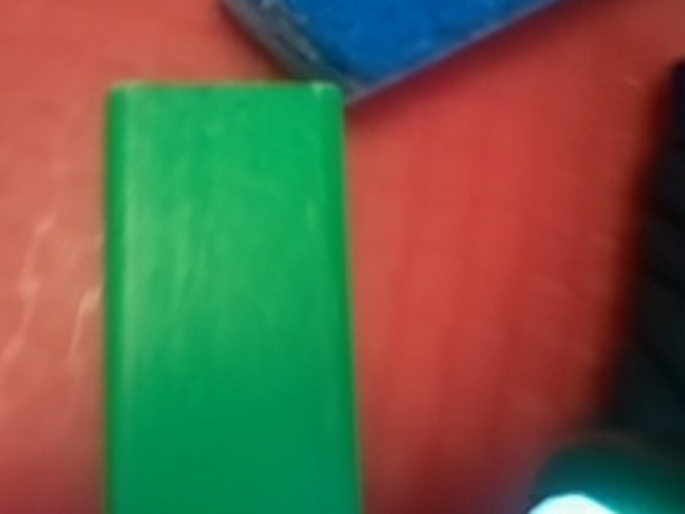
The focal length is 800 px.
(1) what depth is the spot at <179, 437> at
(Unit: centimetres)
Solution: 8.6 cm
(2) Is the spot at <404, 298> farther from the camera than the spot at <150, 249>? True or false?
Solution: True
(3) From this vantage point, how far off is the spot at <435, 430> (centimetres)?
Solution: 10.8 cm
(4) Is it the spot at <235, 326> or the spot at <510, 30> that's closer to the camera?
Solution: The spot at <235, 326>
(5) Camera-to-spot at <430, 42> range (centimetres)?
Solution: 9.7 cm
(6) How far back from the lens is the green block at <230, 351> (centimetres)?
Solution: 9.0 cm
